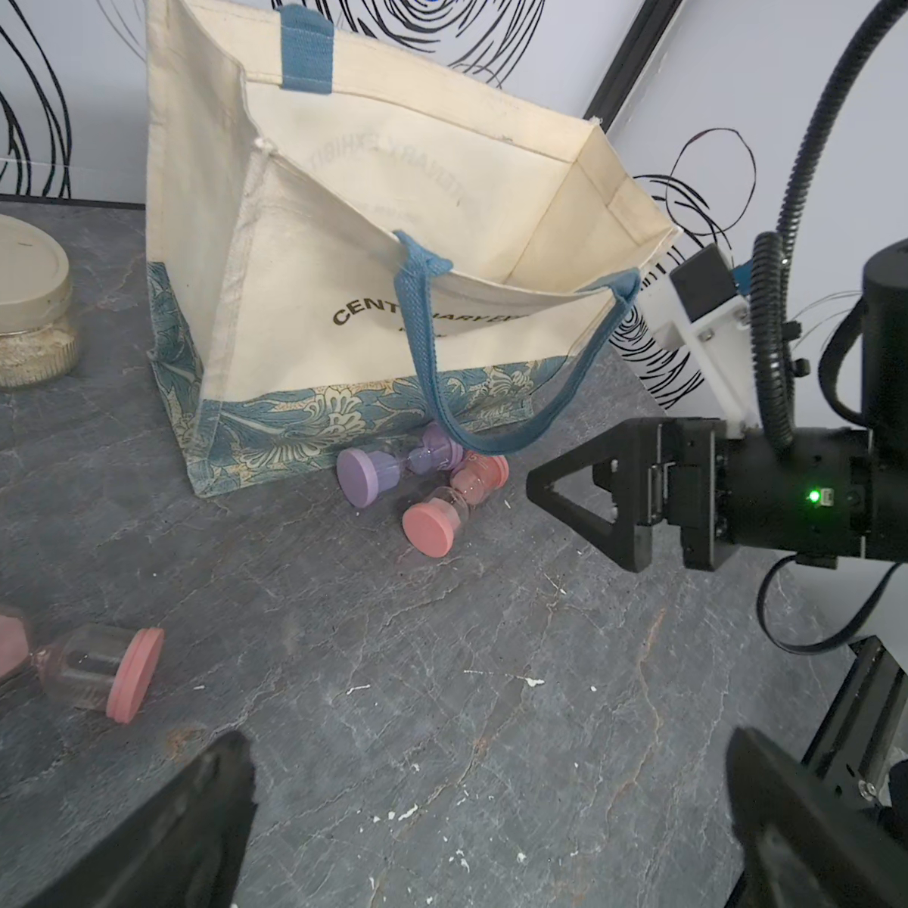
Measure the gap from the fingertips to the canvas bag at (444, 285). Reply in plain English. From the fingertips, the distance to the canvas bag comes to 0.227 m.
